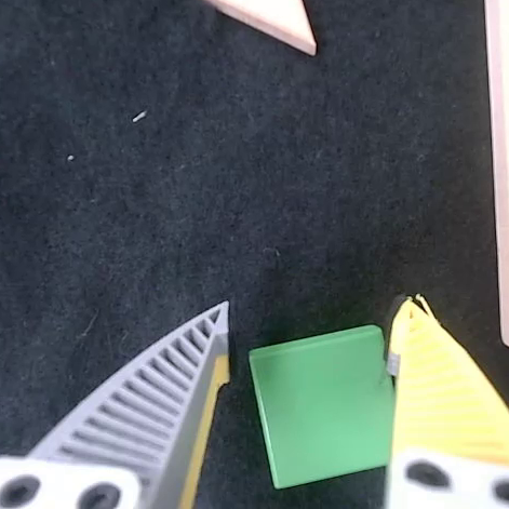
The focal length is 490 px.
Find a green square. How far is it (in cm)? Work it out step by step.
Pixel: (320, 405)
Endpoints: (313, 337), (341, 474)
Span in pixels = √((341 − 313)² + (474 − 337)²) = 140 px
Real span ≈ 3.5 cm
Distance = focal length × real span ÷ span in pixels = 490 × 3.5 ÷ 140 = 12.2 cm
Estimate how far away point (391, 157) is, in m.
0.131
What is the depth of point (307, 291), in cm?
13.4
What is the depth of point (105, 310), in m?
0.136
